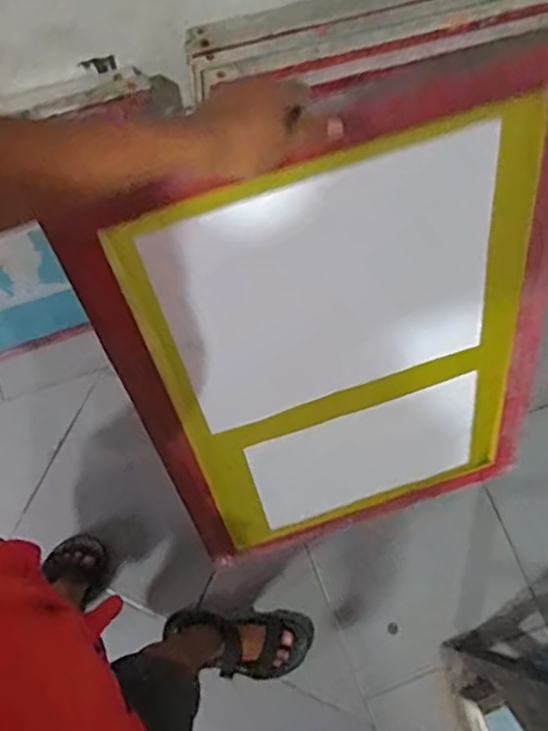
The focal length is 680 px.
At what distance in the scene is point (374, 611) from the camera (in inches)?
53.52

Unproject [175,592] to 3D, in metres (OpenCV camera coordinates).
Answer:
(-0.194, 0.442, 1.334)

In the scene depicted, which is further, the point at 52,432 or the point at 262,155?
the point at 52,432

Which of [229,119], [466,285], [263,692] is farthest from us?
[263,692]

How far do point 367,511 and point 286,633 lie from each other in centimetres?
45.3

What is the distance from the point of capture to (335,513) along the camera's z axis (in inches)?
38.48

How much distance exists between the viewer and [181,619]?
130.7 cm

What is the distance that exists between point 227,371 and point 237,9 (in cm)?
47.7

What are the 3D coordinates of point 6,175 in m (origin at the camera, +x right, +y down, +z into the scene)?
(-0.147, -0.104, 0.365)

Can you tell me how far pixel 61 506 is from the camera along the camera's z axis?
136.8 cm

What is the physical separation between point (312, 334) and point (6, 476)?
0.900 metres

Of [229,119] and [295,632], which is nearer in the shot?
[229,119]

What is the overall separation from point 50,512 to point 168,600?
295 mm

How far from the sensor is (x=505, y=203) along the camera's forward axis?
2.174 feet

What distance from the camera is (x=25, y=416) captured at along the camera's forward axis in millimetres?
1408

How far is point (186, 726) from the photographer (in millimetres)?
772

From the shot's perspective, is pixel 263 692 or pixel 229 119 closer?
pixel 229 119

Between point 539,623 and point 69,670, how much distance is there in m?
1.210

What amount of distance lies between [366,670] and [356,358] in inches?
32.41

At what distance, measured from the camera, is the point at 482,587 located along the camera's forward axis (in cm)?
138.2

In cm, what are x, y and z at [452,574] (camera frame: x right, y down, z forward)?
(35.1, 41.3, 138.2)

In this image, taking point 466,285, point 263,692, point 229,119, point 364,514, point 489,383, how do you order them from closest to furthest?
point 229,119 → point 466,285 → point 489,383 → point 364,514 → point 263,692

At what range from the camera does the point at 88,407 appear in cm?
140.9
